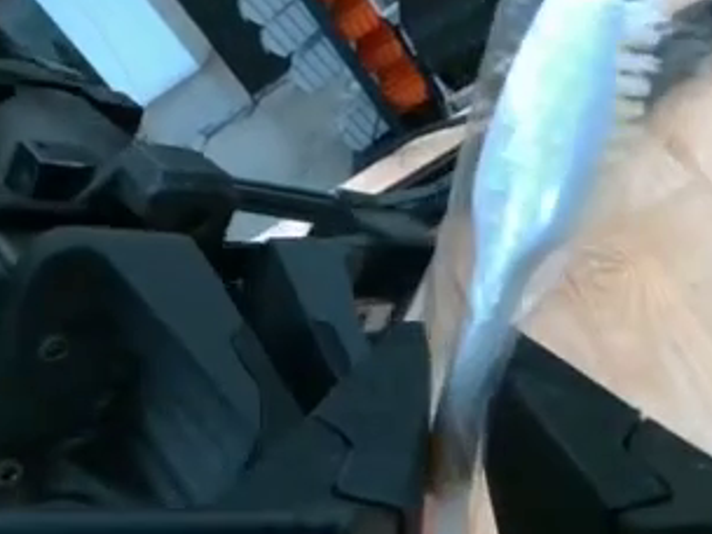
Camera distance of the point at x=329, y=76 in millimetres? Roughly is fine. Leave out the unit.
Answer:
2651
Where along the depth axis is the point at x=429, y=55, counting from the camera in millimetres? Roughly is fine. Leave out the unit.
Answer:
519
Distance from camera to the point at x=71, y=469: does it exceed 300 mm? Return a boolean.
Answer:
false
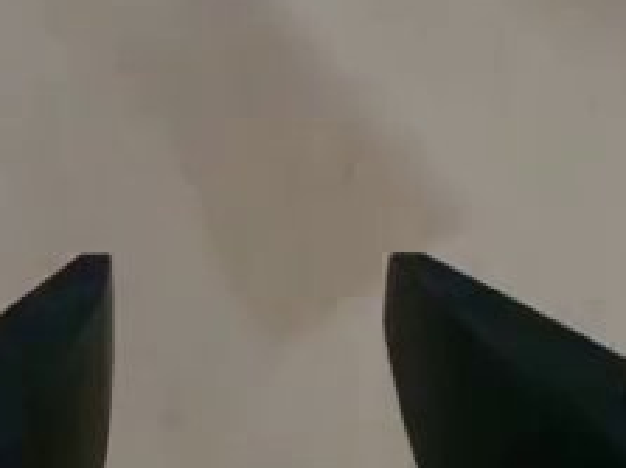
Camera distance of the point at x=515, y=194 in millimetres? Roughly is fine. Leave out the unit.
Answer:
190
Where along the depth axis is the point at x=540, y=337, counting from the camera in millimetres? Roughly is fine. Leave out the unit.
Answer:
87
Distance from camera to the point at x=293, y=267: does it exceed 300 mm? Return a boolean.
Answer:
false
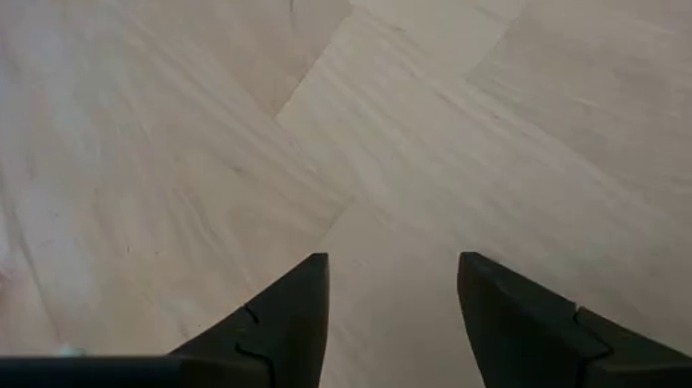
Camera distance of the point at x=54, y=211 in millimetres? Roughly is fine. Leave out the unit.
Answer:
216
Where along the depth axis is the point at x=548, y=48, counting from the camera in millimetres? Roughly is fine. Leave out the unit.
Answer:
112
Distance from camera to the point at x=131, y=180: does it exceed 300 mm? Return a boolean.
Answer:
false
